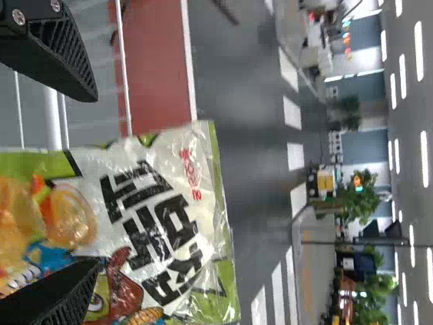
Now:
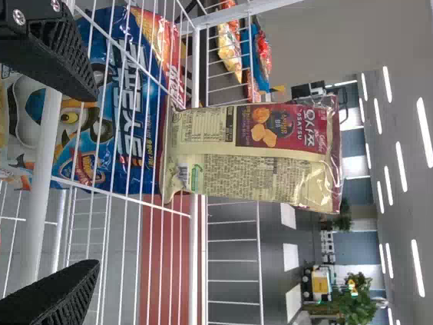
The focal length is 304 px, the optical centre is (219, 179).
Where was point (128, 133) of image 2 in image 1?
out of view
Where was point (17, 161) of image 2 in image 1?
out of view
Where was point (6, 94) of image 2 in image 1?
out of view
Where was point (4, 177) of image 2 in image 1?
out of view
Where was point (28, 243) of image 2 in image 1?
out of view
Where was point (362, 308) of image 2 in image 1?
[366, 201]
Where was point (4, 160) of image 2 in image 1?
out of view
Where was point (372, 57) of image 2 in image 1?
out of view
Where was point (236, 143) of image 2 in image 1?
out of view
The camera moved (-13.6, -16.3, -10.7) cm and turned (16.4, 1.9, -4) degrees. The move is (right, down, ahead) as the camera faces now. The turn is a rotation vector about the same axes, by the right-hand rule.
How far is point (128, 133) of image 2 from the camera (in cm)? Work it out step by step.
Match in image 1: out of view, so can't triangulate
Depth ≈ 41.1 cm
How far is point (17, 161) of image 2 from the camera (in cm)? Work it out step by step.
Match in image 1: out of view, so can't triangulate
Depth ≈ 40.7 cm
